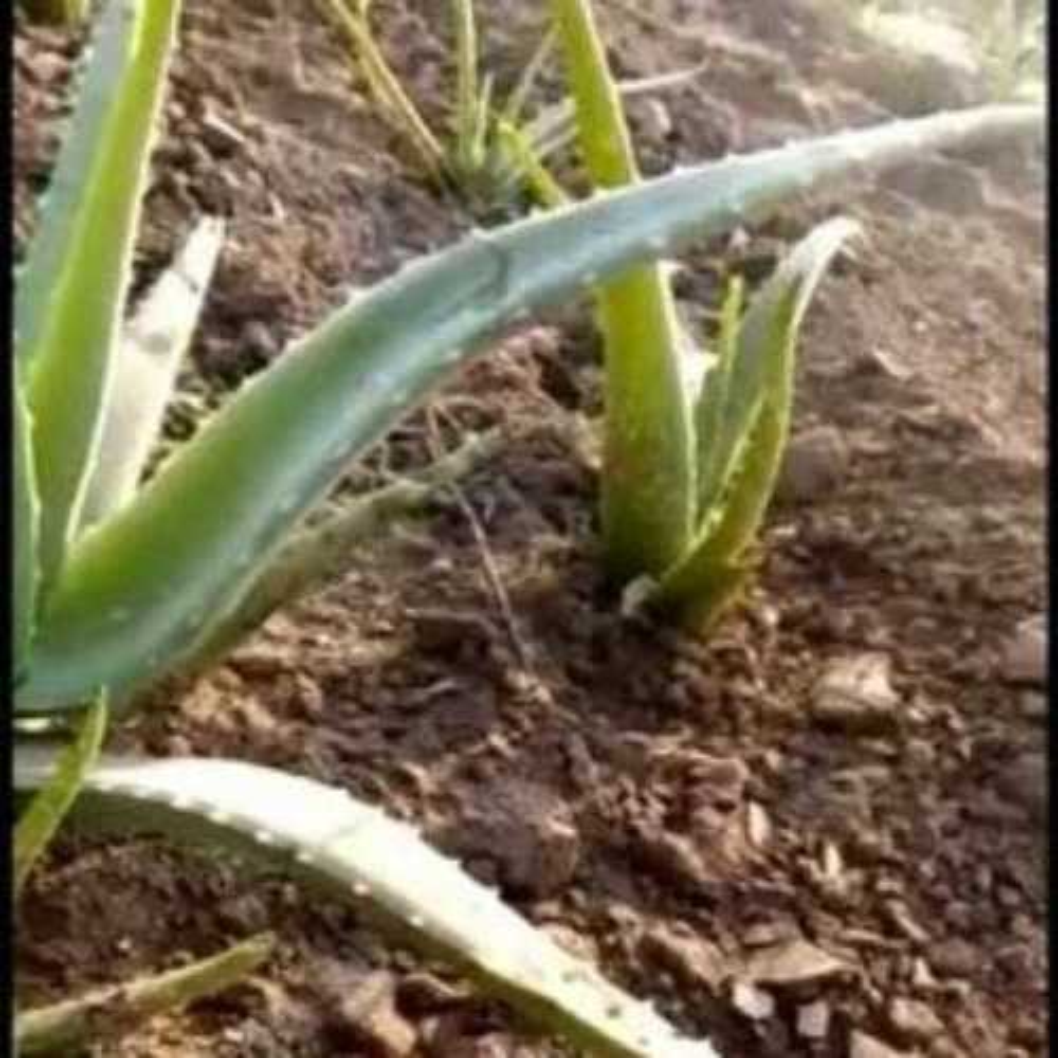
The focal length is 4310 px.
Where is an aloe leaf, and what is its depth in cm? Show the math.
Pixel: (379, 386)
Opposite edges: (15, 699), (1014, 106)
Size in the image = √((1014 - 15)² + (699 - 106)²) = 1162 px
Real size ≈ 35.8 cm
Depth = focal length × real size / size in the image = 4310 × 35.8 / 1162 = 132.8 cm
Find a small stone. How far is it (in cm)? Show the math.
Pixel: (794, 965)
Opposite edges: (748, 968), (845, 963)
Size in the image = √((845 - 748)² + (968 - 963)²) = 97 px
Real size ≈ 3.2 cm
Depth = focal length × real size / size in the image = 4310 × 3.2 / 97 = 142.2 cm
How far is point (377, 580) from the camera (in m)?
1.562
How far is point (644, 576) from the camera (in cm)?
156.8
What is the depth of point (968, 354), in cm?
180.5
